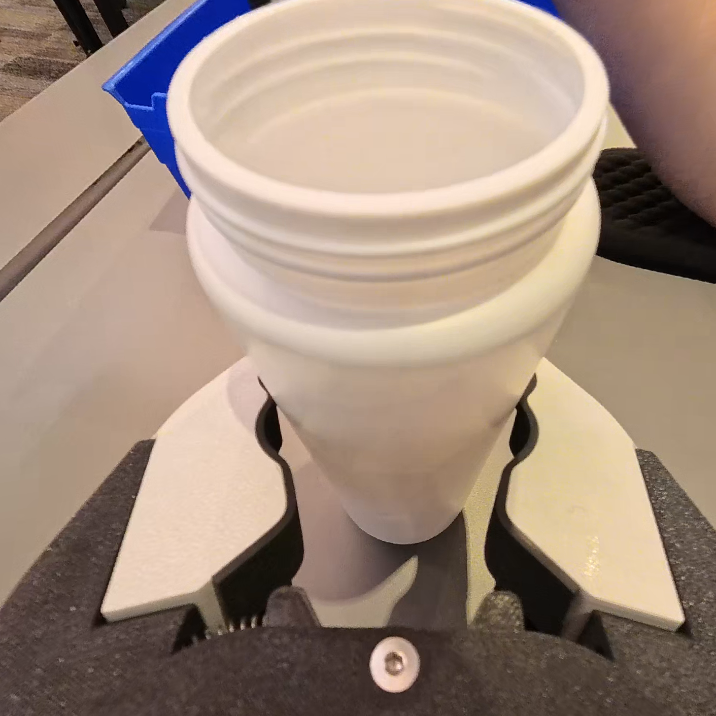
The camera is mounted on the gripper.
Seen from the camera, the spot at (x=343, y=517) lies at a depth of 21.9 cm.
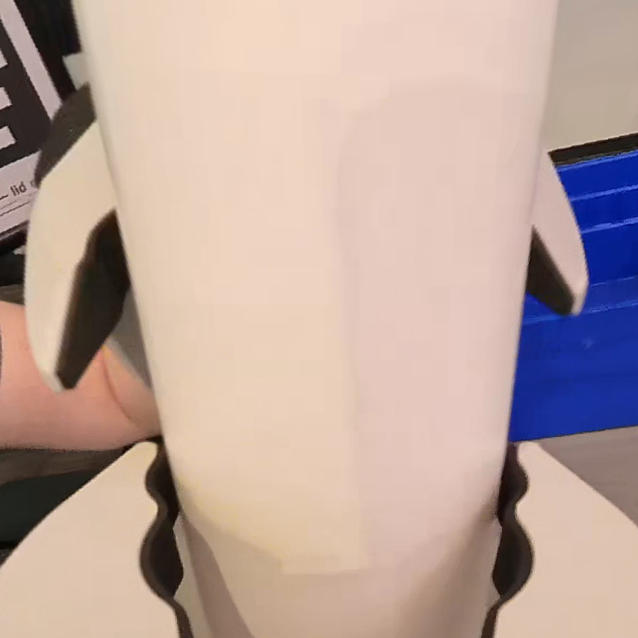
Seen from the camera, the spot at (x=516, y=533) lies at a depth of 9.2 cm.
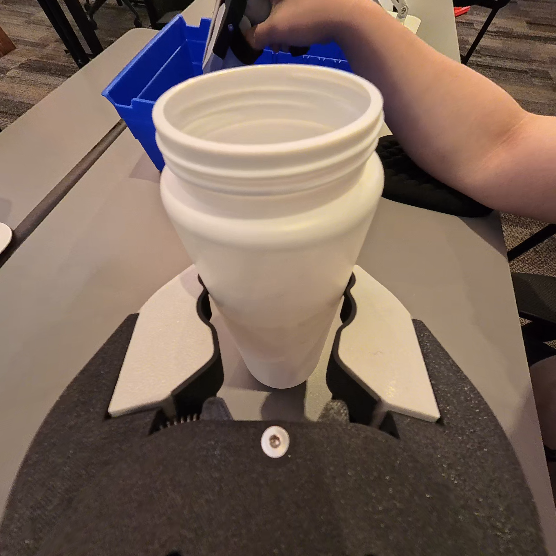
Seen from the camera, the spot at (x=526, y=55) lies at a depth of 197.7 cm.
